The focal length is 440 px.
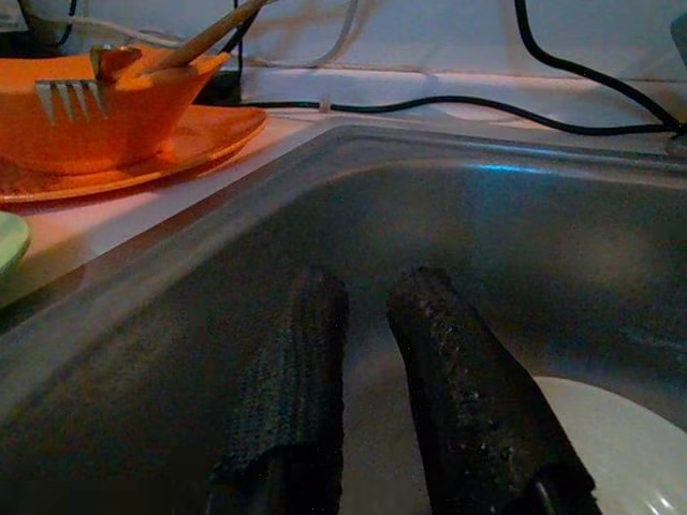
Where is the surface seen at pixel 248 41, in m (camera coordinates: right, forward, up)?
(-0.088, 0.415, 0.203)

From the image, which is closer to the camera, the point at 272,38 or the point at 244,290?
the point at 244,290

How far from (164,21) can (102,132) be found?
277mm

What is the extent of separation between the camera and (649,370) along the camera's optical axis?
0.986ft

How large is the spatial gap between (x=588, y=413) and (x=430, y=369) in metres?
0.24

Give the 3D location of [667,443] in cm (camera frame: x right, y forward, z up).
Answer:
(18.1, 23.6, -10.6)

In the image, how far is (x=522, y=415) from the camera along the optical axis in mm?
58

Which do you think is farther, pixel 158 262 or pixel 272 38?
pixel 272 38

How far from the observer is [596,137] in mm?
315

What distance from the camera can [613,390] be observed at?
306mm

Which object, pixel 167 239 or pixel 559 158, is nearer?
pixel 167 239

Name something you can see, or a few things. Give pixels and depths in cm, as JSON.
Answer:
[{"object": "white plate", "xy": [617, 439], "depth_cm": 24.0}]

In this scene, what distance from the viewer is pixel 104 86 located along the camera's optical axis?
0.21 m

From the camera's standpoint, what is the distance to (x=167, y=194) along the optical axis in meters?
0.24

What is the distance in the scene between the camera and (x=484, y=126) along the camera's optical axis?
1.142 feet

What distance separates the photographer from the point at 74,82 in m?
0.20

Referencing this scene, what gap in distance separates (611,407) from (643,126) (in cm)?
19.7
